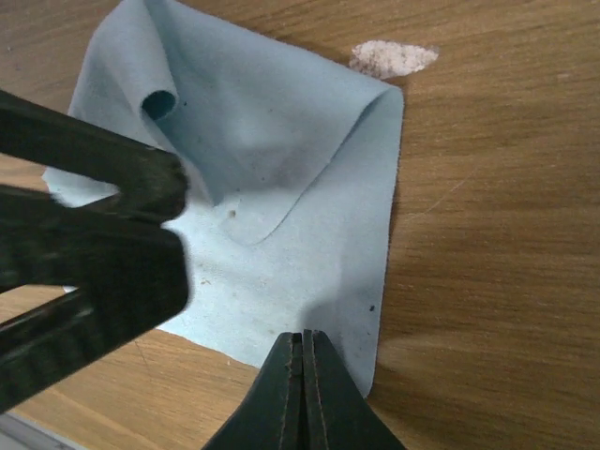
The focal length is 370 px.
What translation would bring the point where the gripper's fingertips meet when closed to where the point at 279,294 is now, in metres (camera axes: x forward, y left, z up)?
(0.005, 0.006, 0.014)

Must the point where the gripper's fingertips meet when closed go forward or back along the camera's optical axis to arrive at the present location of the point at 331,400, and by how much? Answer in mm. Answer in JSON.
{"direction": "back", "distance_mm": 36}

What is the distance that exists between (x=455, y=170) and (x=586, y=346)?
4.1cm

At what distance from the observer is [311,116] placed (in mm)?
84

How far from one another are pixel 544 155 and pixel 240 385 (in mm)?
101

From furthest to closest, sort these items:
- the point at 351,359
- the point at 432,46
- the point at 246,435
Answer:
the point at 351,359, the point at 432,46, the point at 246,435

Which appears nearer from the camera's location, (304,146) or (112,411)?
(304,146)

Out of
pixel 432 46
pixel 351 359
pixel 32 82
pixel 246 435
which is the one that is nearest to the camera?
pixel 246 435

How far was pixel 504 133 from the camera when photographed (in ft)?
0.227

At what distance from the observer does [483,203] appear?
0.073 meters

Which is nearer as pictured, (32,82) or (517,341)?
(517,341)

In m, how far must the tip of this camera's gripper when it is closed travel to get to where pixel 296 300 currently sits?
0.014

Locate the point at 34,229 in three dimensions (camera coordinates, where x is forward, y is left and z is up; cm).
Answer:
(4.4, 3.3, 0.0)

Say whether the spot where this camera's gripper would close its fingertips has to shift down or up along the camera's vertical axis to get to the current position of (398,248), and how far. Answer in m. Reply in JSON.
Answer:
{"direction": "up", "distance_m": 0.028}

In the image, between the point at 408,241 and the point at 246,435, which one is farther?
the point at 408,241

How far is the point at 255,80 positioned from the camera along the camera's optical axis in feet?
0.289

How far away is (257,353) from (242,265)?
0.027 m

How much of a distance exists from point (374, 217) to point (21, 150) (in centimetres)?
7.4

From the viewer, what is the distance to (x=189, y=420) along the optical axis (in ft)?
0.421

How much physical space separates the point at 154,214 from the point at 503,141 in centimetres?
7.5

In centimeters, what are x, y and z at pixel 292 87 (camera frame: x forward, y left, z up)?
(8.4, 0.2, 3.2)

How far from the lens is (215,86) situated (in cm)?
9.5

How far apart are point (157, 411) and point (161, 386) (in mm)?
12

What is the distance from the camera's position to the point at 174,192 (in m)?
0.083

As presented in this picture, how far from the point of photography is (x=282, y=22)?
3.40 inches

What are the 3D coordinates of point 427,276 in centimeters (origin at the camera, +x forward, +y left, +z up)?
(8.1, -2.8, -1.1)

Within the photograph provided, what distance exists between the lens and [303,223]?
0.093 metres
